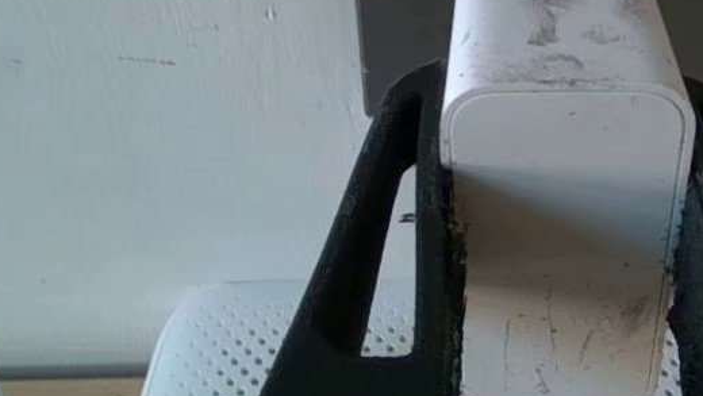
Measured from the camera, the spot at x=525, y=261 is 4 inches away.
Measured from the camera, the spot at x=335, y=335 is 3 inches away.
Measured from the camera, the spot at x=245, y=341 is 10 inches away.
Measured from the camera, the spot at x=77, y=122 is 9 inches away.
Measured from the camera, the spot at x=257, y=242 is 10 inches away.
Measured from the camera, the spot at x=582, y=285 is 4 inches away.
